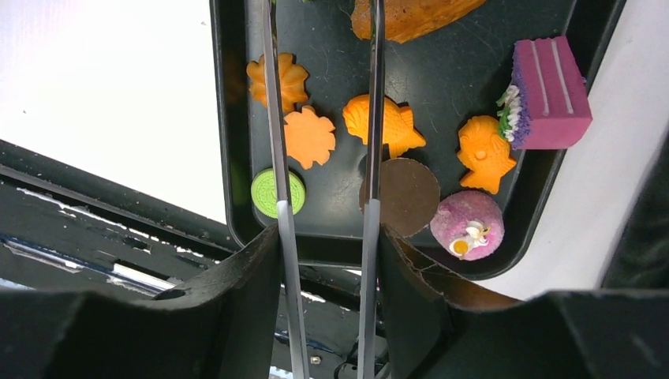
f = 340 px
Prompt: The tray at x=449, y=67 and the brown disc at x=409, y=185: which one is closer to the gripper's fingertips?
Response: brown disc

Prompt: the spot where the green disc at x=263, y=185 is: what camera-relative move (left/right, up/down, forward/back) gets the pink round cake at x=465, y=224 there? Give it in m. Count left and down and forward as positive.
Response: (+0.154, -0.029, +0.021)

